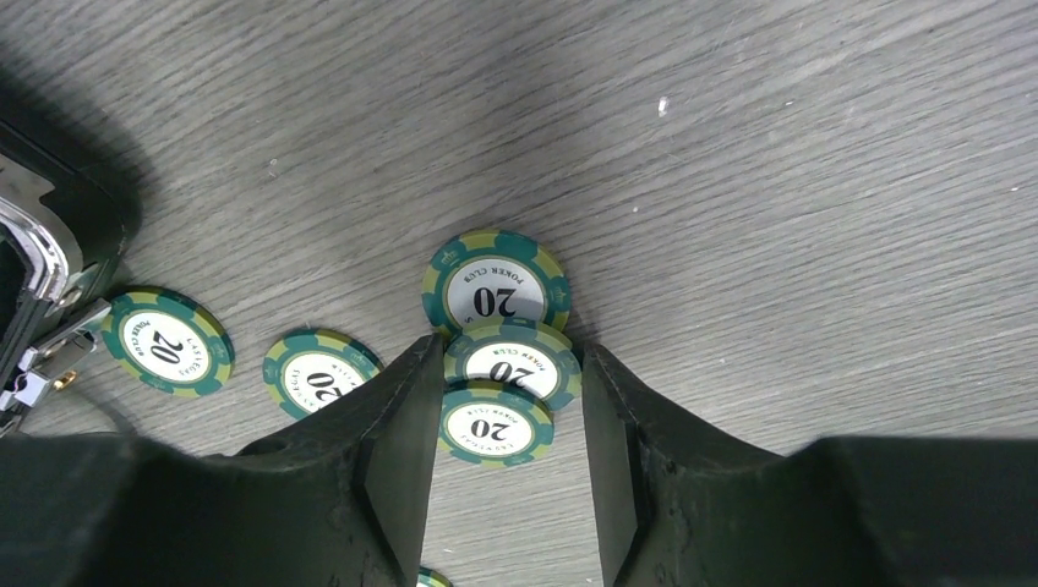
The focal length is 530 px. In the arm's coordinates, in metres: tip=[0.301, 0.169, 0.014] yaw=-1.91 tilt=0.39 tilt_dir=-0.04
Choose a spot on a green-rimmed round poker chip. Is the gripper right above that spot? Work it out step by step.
Green-rimmed round poker chip: at (495, 421)
Spot straight below the gripper: (511, 355)
Gap right in the picture ≈ -0.004 m
Gap up in the picture ≈ -0.022 m
Picture right, in the arm's axes = (cos(yaw), sin(yaw)) = (cos(-1.91), sin(-1.91)) = (-0.333, -0.943)
Picture up, in the arm's axes = (-sin(yaw), cos(yaw)) = (0.943, -0.333)
Move = gap right × picture right + gap up × picture up = -0.004 × (-0.333, -0.943) + (-0.022) × (0.943, -0.333) = (-0.019, 0.011) m
Target = tip + move = (0.301, 0.169) + (-0.019, 0.011) = (0.282, 0.180) m
Distance to move = √((-0.019)² + 0.011²) = 0.022 m
Lined up (within 0.02 m)? 0.022 ≥ 0.02, so no
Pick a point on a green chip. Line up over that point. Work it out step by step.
Green chip: at (318, 363)
Spot straight below the gripper: (511, 355)
Gap right in the picture ≈ -0.058 m
Gap up in the picture ≈ -0.009 m
Picture right, in the arm's axes = (cos(yaw), sin(yaw)) = (cos(-1.91), sin(-1.91)) = (-0.333, -0.943)
Picture up, in the arm's axes = (-sin(yaw), cos(yaw)) = (0.943, -0.333)
Move = gap right × picture right + gap up × picture up = -0.058 × (-0.333, -0.943) + (-0.009) × (0.943, -0.333) = (0.011, 0.058) m
Target = tip + move = (0.301, 0.169) + (0.011, 0.058) = (0.312, 0.227) m
Distance to move = √(0.011² + 0.058²) = 0.059 m
Lined up before the move (within 0.02 m)? 0.059 ≥ 0.02, so no
